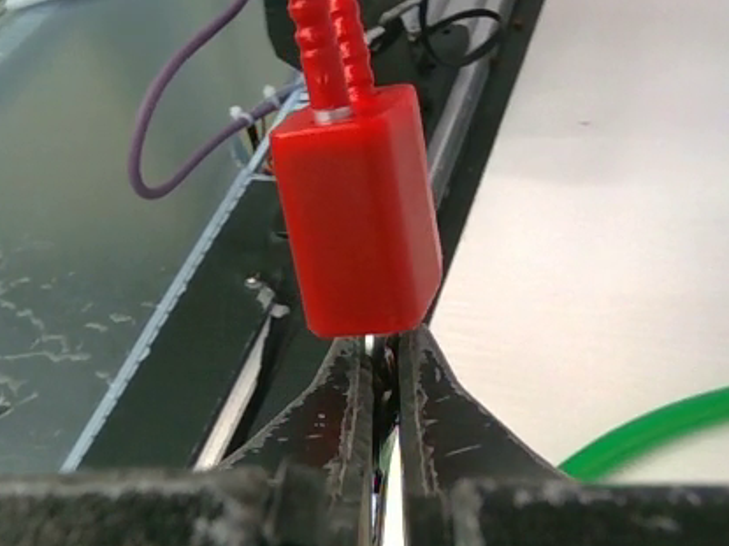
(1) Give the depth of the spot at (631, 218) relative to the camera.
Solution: 0.37 meters, roughly.
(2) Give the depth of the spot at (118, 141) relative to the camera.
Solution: 0.55 meters, roughly.
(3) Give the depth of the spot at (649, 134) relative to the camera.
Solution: 0.40 meters, roughly.
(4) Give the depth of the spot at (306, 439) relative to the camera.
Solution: 0.09 meters, roughly.
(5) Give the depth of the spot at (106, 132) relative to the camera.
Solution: 0.57 meters, roughly.
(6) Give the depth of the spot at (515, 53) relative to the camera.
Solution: 0.49 meters, roughly.
